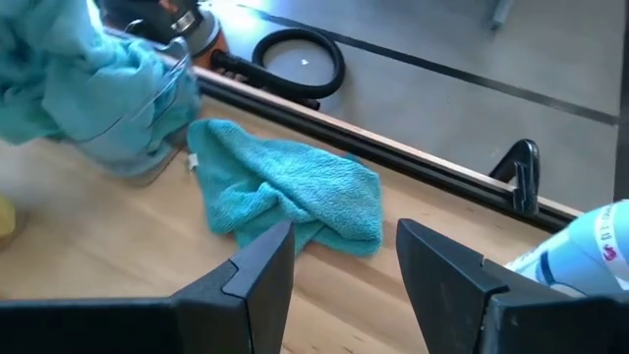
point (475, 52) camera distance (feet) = 6.0
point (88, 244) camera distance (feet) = 1.2
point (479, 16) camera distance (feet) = 6.6
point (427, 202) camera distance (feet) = 1.2
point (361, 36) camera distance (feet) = 6.3
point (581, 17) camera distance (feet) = 6.6
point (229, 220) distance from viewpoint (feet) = 1.1
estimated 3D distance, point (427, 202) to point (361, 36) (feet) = 5.9
